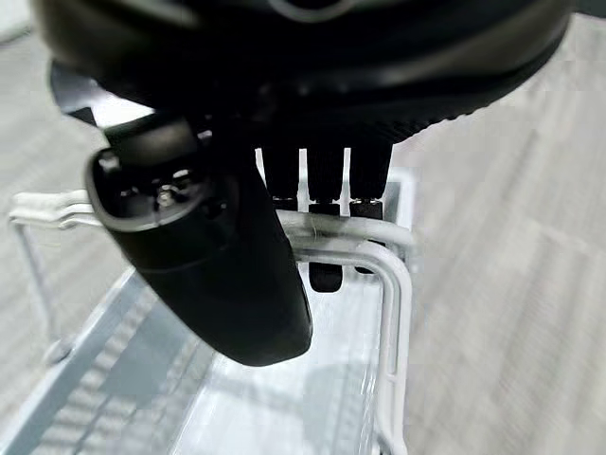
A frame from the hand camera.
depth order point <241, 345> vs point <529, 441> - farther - Point <529, 441>
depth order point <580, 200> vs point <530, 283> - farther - Point <580, 200>
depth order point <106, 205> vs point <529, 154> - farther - Point <529, 154>
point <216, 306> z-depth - 0.068 m
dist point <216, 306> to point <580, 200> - 1.047 m
